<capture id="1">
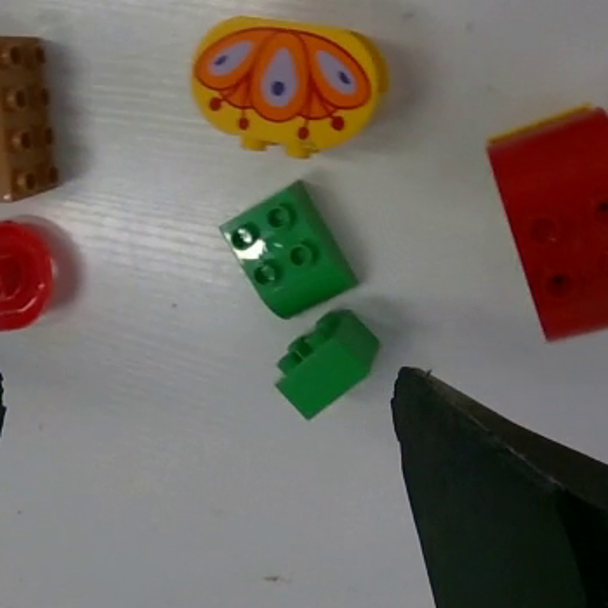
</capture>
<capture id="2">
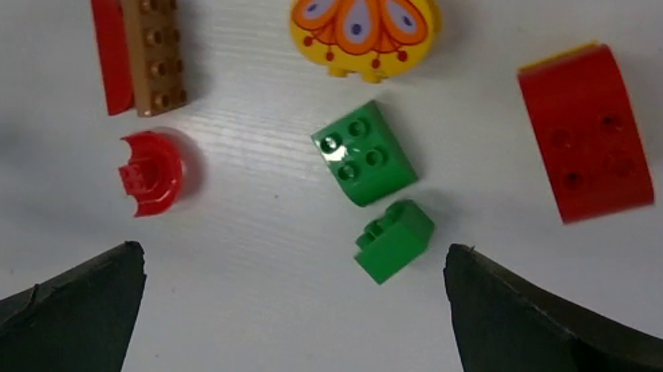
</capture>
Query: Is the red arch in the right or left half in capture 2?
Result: left
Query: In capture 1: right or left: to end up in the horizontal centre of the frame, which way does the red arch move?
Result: right
